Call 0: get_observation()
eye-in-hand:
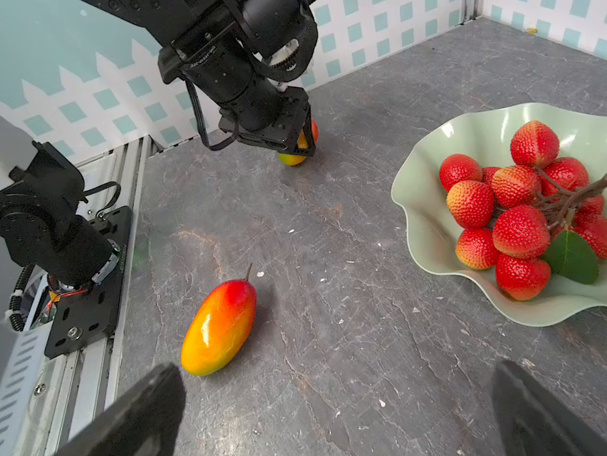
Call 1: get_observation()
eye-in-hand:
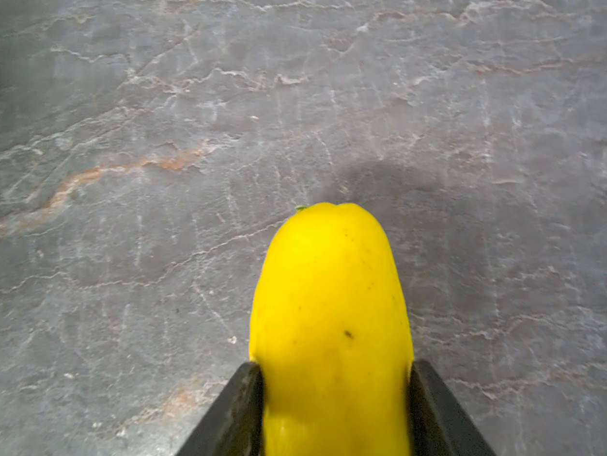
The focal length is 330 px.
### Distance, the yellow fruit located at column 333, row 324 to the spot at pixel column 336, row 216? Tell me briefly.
Roughly 31 mm.

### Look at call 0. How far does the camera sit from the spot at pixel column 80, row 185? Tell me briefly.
About 381 mm from the camera.

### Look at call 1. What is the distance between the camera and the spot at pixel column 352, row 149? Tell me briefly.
144 mm.

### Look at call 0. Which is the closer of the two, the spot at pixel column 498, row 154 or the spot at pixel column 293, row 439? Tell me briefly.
The spot at pixel column 293, row 439 is in front.

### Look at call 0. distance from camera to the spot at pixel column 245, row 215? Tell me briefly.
The spot at pixel column 245, row 215 sits about 436 mm away.

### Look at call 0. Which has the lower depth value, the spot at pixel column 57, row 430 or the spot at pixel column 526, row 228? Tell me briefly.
That's the spot at pixel column 526, row 228.

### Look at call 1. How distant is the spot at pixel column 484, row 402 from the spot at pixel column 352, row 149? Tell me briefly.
They're about 107 mm apart.

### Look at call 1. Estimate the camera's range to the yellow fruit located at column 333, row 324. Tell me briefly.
The depth is 85 mm.

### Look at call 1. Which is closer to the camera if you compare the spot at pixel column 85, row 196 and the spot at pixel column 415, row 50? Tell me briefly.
The spot at pixel column 415, row 50 is closest.

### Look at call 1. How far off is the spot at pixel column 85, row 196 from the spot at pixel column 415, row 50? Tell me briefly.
Just about 174 mm.

